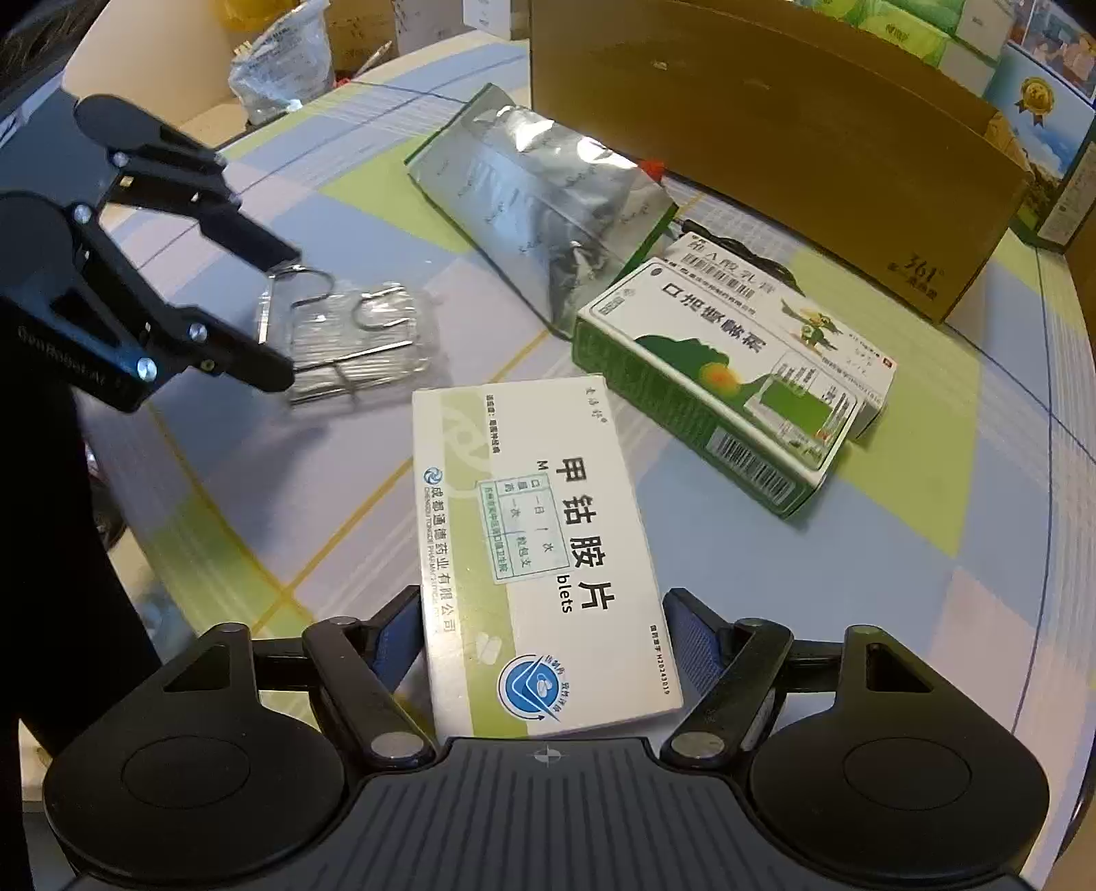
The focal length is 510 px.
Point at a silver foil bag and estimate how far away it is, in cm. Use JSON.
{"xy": [542, 206], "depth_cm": 22.1}
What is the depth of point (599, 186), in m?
0.205
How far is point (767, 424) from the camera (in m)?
0.173
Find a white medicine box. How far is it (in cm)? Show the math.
Position in the image: (542, 549)
Edge pixels: (421, 568), (647, 548)
Span in the image = sqrt((647 - 421)**2 + (568 - 548)**2) = 227 px
True span ~ 6.3 cm
Distance from the camera = focal length * true span / span in the image = 510 * 6.3 / 227 = 14.2 cm
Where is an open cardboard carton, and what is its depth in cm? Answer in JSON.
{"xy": [754, 124], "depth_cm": 24.1}
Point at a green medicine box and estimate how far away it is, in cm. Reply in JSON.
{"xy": [713, 384], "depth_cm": 18.1}
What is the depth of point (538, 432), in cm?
16.2
